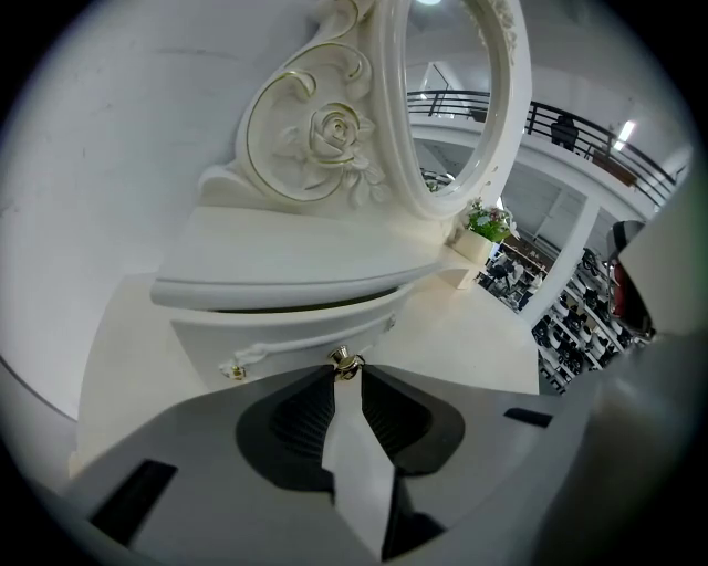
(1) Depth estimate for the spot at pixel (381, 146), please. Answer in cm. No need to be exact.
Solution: 18
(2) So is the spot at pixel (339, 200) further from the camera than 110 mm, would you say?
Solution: Yes.
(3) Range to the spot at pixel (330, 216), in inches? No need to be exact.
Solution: 8
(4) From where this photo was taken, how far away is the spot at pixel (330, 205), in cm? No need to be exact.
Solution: 20
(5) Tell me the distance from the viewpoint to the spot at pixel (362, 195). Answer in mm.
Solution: 215
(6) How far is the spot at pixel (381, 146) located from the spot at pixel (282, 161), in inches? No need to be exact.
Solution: 5
